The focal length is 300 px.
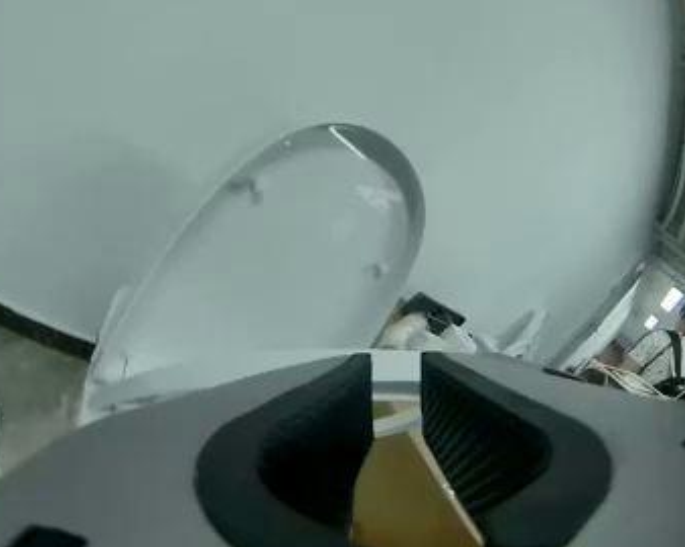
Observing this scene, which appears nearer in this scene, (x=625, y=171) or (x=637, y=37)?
(x=637, y=37)

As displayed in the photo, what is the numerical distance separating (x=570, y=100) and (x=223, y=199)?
1.10 meters

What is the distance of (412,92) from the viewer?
0.59m

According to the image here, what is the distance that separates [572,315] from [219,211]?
2.80 m

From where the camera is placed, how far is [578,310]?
2.24 metres

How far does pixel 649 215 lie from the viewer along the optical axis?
1815 millimetres

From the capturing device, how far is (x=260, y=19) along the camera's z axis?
41.8cm

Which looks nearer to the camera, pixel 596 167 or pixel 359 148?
pixel 359 148

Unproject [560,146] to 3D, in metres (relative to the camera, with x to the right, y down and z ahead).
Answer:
(0.790, -0.439, 0.875)

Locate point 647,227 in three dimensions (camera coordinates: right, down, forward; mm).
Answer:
(2774, -286, 1983)

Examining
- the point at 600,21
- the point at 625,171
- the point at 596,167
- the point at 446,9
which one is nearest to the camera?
the point at 446,9

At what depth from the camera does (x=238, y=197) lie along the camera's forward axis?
38.5 cm

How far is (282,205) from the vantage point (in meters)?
0.42

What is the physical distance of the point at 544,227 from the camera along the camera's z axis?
1150 mm

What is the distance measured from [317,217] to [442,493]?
47.1cm

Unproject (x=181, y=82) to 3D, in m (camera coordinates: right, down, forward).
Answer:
(-0.298, -0.320, 0.453)

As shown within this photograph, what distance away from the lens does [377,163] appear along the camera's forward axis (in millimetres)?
436

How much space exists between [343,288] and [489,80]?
0.64 metres

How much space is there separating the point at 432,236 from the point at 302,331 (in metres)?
0.55

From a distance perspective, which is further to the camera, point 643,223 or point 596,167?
point 643,223

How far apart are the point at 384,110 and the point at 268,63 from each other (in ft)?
0.87

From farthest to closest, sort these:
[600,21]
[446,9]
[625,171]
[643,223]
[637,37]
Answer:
[643,223] → [625,171] → [637,37] → [600,21] → [446,9]

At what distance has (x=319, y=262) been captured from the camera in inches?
19.13
